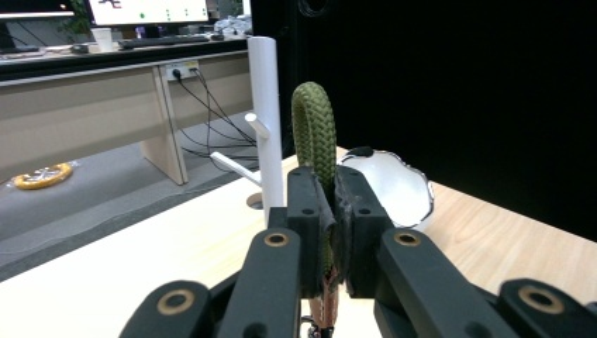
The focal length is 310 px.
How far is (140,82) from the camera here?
54.84 inches

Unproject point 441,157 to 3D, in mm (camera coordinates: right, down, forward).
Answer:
(499, -40, 1049)

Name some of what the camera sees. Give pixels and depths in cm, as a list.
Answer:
- white bowl (393,186): 40.4 cm

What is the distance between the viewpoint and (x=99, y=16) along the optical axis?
1459 millimetres

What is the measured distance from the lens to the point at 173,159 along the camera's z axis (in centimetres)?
166.2

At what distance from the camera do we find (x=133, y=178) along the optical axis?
181.7cm

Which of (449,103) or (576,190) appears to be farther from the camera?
(449,103)

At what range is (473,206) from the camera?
0.464m

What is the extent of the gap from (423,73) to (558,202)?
53.3 centimetres

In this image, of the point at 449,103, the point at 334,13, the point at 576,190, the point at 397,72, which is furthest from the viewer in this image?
the point at 334,13

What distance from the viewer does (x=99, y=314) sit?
31.6 centimetres

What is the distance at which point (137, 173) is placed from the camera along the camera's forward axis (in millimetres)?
1862

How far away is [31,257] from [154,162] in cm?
79.9

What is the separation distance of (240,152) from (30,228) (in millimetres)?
1121

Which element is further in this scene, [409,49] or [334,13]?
[334,13]

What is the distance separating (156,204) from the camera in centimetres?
157.8

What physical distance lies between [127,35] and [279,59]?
3.272 feet

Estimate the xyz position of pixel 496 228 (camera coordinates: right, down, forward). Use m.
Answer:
(0.276, 0.084, 0.419)
